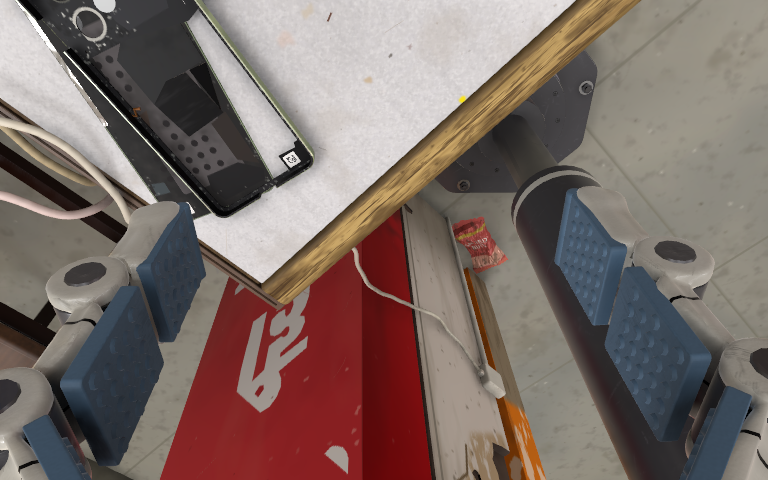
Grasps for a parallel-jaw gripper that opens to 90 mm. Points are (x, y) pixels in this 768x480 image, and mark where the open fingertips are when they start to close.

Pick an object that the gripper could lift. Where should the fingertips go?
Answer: [[144, 161], [171, 127]]

